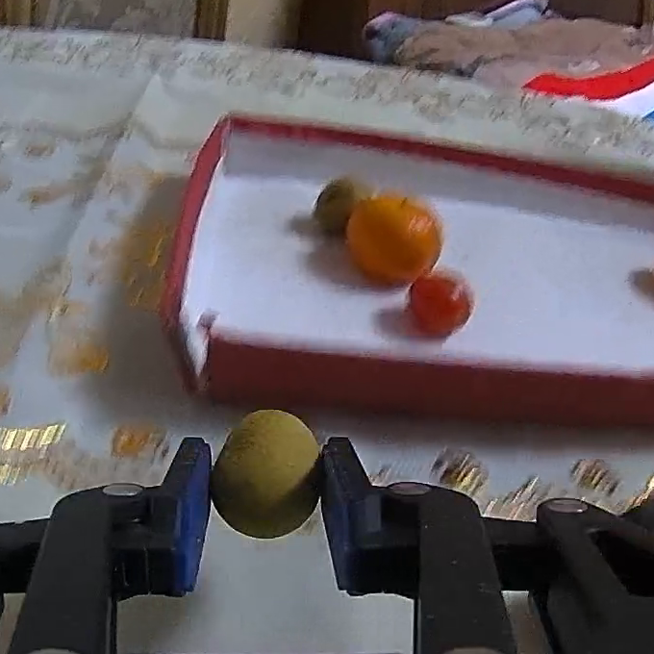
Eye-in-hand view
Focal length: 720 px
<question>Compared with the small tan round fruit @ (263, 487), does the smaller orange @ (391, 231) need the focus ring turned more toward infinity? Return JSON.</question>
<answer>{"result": "yes"}</answer>
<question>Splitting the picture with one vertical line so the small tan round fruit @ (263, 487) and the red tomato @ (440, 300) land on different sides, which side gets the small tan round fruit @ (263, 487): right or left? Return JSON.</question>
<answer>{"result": "left"}</answer>
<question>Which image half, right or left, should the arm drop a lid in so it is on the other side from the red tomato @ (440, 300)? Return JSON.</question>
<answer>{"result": "left"}</answer>
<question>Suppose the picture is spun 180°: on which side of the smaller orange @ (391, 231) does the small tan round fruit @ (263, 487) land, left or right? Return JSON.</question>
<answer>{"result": "right"}</answer>
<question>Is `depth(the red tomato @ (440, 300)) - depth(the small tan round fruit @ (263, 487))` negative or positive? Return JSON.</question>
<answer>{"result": "positive"}</answer>
